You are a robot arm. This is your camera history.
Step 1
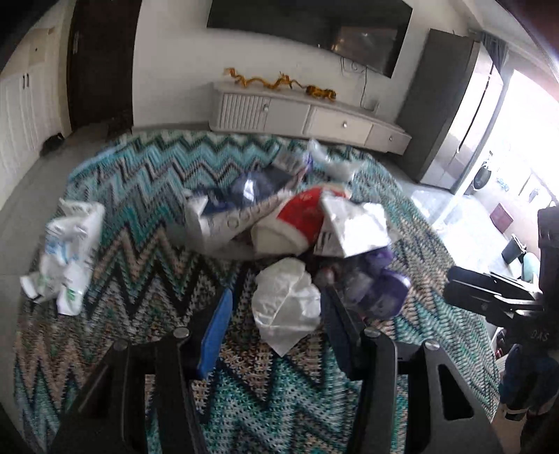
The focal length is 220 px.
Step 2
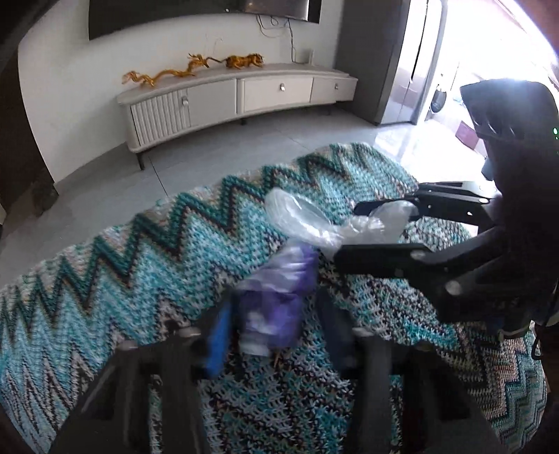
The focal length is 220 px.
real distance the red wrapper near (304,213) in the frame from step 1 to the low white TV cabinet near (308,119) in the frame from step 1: 139 centimetres
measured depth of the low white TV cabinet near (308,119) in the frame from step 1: 132 centimetres
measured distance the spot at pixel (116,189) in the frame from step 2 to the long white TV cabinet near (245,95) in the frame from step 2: 87 centimetres
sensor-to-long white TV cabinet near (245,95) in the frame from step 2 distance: 103 centimetres
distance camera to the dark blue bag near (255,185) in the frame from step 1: 19 centimetres
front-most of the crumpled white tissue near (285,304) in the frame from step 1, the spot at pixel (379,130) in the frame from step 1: the crumpled white tissue near (285,304) in the frame from step 1
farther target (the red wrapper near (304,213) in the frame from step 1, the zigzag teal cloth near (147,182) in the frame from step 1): the zigzag teal cloth
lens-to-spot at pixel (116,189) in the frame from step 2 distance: 84 centimetres
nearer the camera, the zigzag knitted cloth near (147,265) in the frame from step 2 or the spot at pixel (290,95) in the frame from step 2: the zigzag knitted cloth near (147,265) in the frame from step 2
